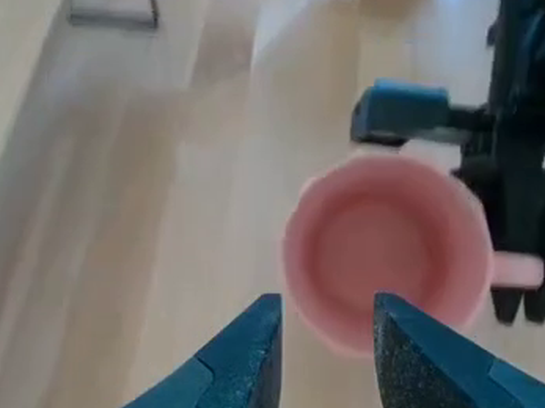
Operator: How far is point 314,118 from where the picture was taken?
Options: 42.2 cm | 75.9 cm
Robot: 42.2 cm
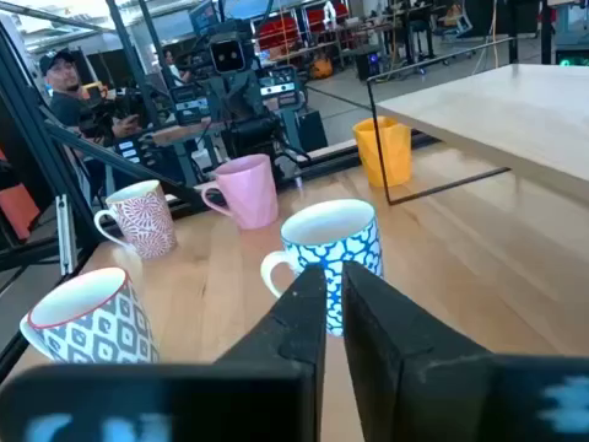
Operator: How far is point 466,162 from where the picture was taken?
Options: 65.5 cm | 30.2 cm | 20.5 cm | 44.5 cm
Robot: 65.5 cm
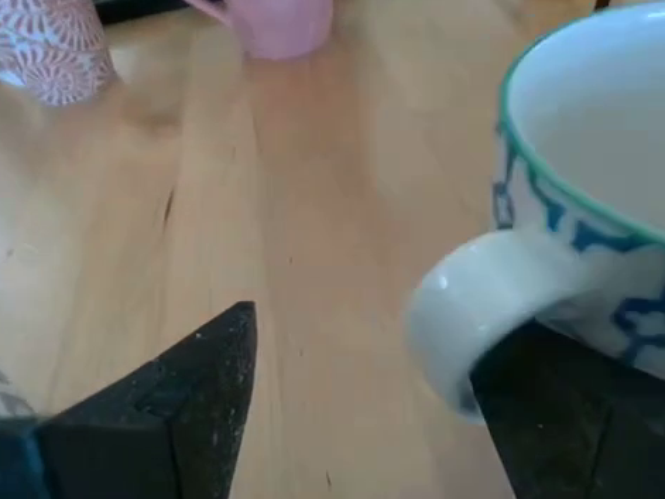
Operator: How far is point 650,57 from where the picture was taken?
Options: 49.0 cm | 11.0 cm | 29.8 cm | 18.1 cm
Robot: 11.0 cm
